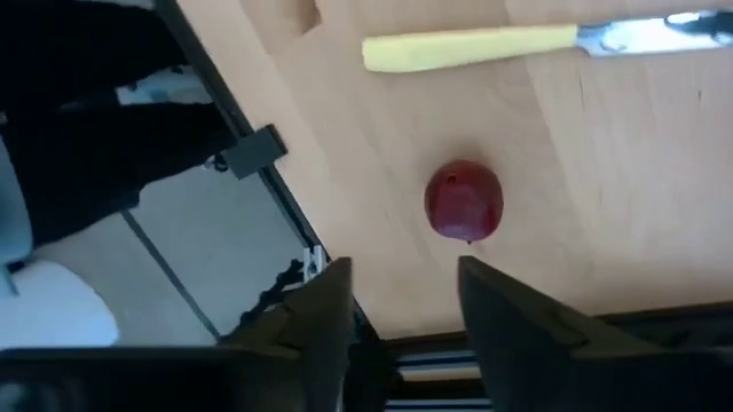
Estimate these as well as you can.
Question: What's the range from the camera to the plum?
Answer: 20.1 cm

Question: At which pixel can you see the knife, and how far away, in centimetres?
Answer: column 493, row 47, 18.2 cm

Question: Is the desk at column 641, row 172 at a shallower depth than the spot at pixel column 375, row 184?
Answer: Yes

